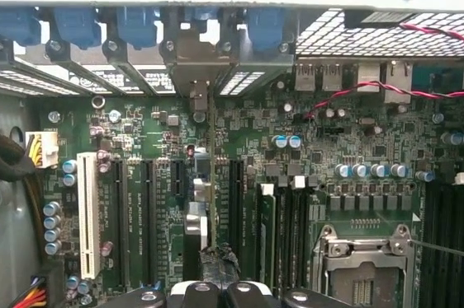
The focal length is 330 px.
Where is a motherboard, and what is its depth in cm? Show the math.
Position in the image: (312, 191)
Edges: (45, 189), (424, 202)
Apparent span = √((424 − 45)² + (202 − 189)²) = 379 px
Real span ≈ 27.2 cm
Depth = focal length × real span / apparent span = 330 × 27.2 / 379 = 23.7 cm
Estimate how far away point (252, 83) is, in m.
0.163
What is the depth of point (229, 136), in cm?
22.8
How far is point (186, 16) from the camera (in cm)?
11.1
